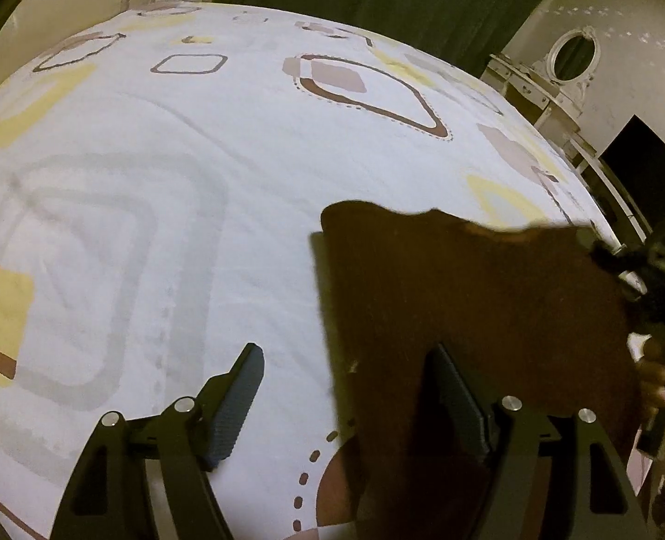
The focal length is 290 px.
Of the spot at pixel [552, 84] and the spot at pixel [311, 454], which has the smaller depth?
the spot at pixel [311, 454]
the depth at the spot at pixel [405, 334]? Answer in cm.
approximately 13.6 cm
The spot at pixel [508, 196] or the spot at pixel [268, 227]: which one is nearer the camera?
the spot at pixel [268, 227]
